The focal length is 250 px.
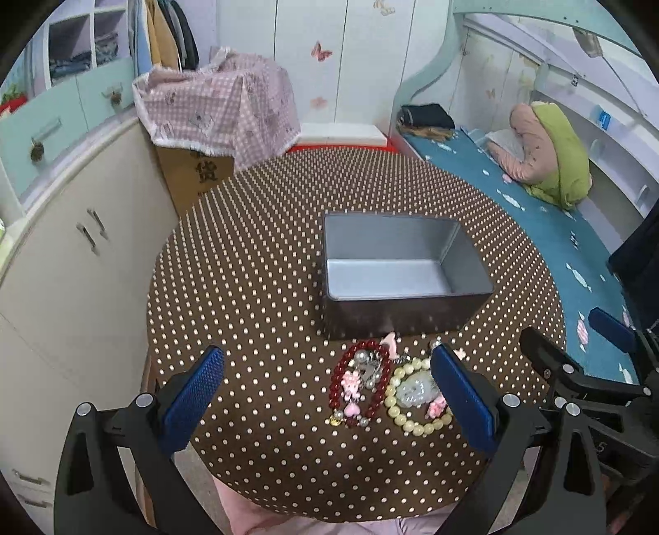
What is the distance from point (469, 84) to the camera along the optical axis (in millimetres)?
1206

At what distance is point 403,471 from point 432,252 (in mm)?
230

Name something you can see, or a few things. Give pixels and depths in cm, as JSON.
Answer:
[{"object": "carton", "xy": [197, 175], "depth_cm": 93.6}, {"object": "grey tin", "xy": [401, 275], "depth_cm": 27.5}]

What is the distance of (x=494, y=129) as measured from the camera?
144.3 cm

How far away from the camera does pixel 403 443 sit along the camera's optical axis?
0.170 metres

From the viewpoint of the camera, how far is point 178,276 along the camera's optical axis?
0.858 feet

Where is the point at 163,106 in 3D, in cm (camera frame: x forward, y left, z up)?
(64.1, 62.9, 63.9)

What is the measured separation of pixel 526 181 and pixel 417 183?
120.5 cm

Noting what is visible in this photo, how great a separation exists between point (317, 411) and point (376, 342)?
0.082 meters

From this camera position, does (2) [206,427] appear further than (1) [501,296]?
No

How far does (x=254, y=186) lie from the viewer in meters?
0.379

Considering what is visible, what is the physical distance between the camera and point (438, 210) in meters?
0.363

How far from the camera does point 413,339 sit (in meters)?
0.232

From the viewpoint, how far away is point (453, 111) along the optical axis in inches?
54.78

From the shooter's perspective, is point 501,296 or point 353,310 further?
point 501,296

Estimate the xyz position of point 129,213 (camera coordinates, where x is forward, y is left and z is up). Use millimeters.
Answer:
(702, 738, 231)

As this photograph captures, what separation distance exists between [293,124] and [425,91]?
91.6 cm
